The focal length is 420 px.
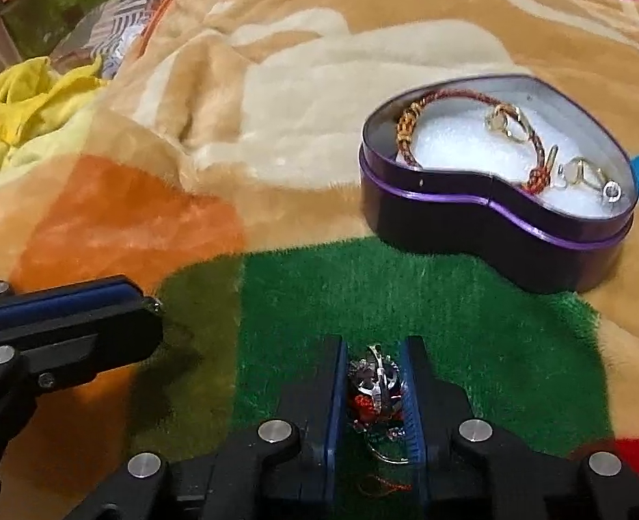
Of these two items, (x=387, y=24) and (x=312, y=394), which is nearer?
(x=312, y=394)

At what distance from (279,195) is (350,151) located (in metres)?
0.04

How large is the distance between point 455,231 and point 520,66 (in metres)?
0.15

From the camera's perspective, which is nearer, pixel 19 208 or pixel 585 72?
pixel 19 208

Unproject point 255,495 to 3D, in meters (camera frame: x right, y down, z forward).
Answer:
(-0.012, 0.040, 0.063)

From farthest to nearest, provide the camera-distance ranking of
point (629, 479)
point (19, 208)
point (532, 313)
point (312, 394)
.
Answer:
point (19, 208), point (532, 313), point (312, 394), point (629, 479)

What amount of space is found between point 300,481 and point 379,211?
0.10m

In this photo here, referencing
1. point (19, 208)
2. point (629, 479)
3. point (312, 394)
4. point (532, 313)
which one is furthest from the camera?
point (19, 208)

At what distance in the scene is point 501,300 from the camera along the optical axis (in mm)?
130

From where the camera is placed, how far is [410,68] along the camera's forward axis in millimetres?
226

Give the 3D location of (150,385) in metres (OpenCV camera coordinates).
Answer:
(-0.056, 0.041, 0.126)

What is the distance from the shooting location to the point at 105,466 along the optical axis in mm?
110

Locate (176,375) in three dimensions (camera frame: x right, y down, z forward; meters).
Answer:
(-0.048, 0.038, 0.131)

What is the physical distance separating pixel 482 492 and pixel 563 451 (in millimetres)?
54

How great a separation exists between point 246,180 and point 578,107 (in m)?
0.15

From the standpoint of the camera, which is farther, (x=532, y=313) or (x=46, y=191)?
(x=46, y=191)

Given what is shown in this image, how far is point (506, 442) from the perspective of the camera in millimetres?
71

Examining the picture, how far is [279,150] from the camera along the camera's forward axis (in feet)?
0.65

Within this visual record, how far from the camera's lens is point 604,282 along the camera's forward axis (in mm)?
125

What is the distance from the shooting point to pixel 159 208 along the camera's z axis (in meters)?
0.18

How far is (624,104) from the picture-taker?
0.17 m

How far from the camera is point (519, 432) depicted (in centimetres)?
10.5

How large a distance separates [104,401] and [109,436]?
0.45 inches
